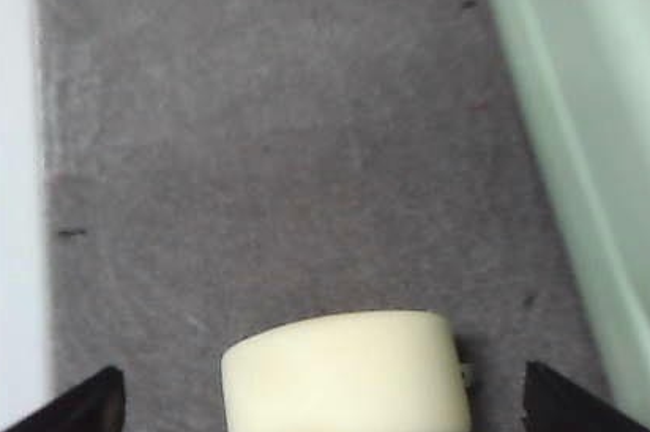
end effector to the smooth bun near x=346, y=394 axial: 3.5 cm.
